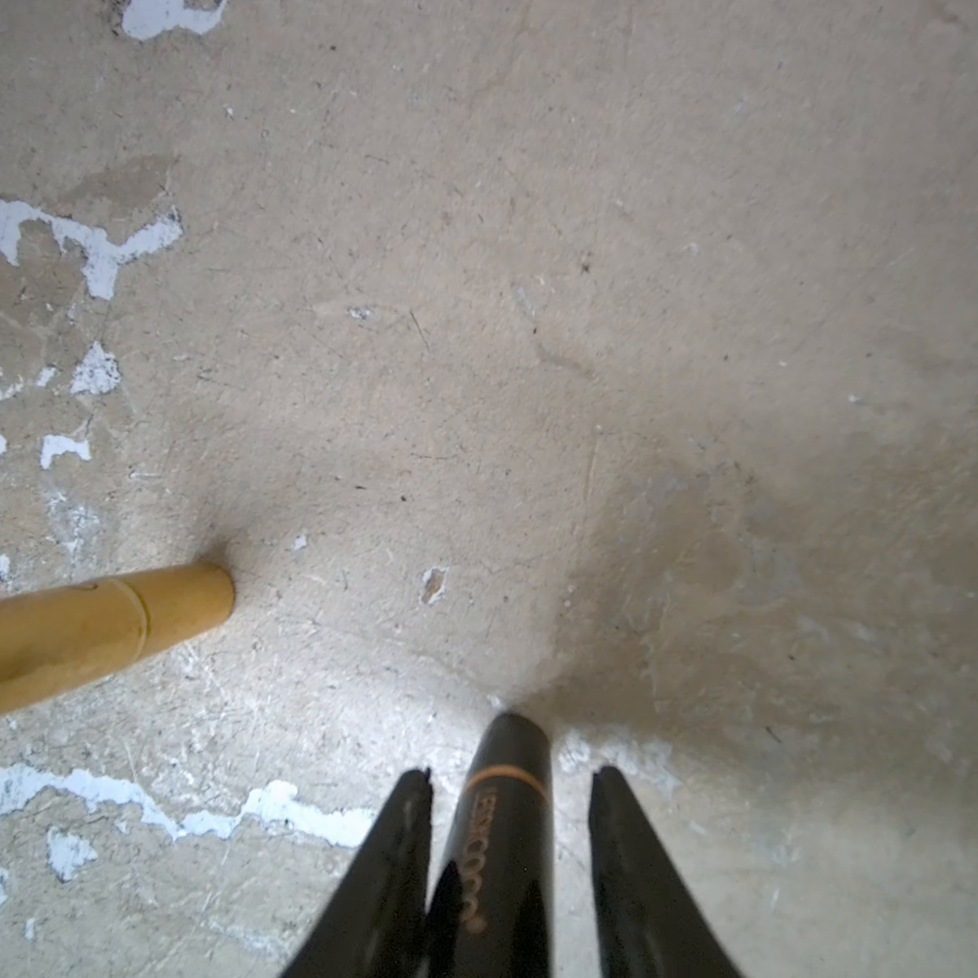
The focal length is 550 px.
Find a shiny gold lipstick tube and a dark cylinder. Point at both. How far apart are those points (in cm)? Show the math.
Shiny gold lipstick tube: at (28, 646), depth ≈ 9.5 cm
Dark cylinder: at (495, 820), depth ≈ 9.8 cm
Gap across the image ≈ 8.7 cm
Depth gap = 9.8 - 9.5 = 0.3 cm
Total distance = sqrt(gap across the image^2 + depth gap^2) = sqrt(8.7^2 + 0.3^2) = 8.7 cm
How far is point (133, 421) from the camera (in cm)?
15.5
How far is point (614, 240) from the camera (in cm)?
14.1
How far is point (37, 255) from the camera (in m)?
0.158
